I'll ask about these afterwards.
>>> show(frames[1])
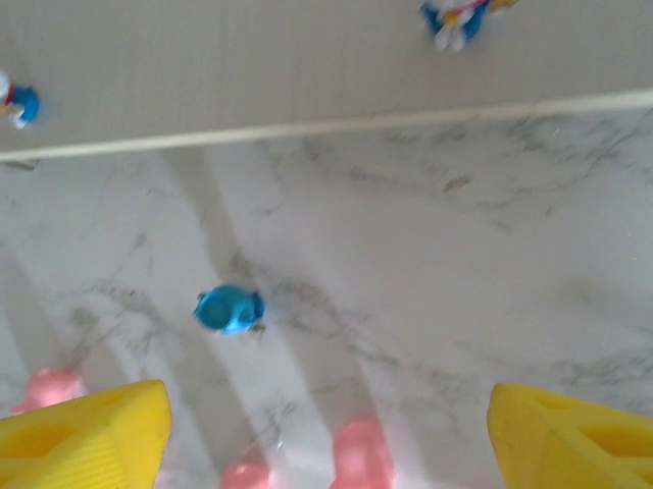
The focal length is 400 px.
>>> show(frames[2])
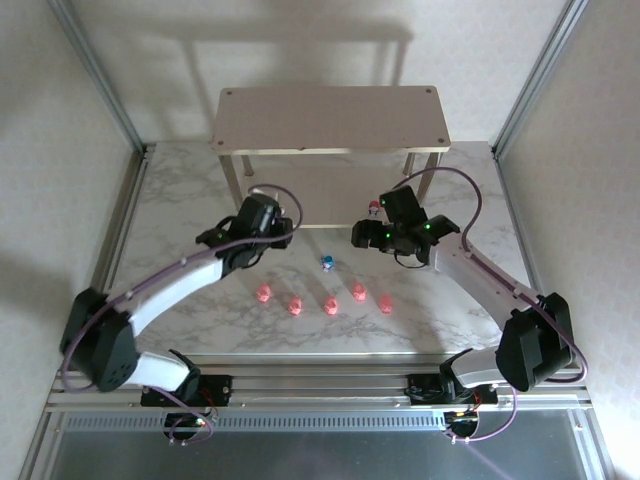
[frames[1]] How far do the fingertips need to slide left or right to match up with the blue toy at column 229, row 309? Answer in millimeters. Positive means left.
+55

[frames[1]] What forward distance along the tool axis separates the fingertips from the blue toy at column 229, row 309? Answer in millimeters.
114

